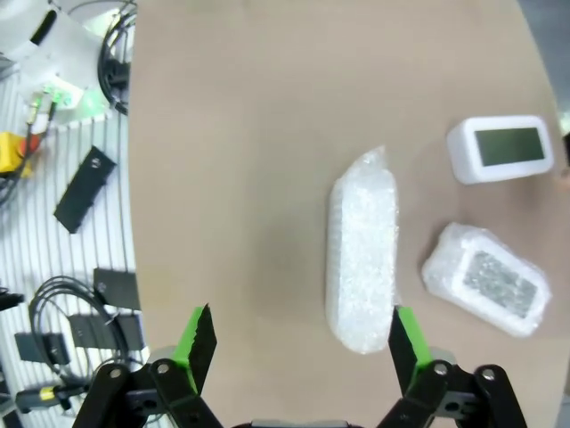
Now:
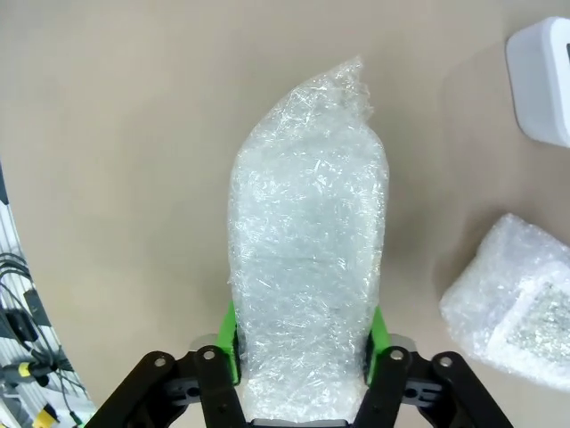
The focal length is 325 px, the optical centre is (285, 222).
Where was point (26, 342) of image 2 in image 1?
[55, 366]
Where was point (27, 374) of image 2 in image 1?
[50, 397]
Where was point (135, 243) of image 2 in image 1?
[243, 243]
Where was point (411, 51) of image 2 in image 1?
[397, 143]
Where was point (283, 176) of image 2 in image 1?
[359, 185]
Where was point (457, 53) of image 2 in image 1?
[420, 144]
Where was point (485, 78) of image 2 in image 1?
[435, 155]
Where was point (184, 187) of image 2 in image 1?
[281, 209]
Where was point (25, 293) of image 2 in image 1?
[70, 316]
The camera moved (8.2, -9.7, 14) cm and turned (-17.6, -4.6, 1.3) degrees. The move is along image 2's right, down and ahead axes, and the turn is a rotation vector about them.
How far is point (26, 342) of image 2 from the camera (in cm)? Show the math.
Match in image 1: (55, 366)
Lens distortion: too large to triangulate
Depth by eye: about 43.5 cm
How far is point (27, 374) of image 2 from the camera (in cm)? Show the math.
Match in image 1: (50, 397)
Lens distortion: too large to triangulate
Depth by eye: about 42.6 cm
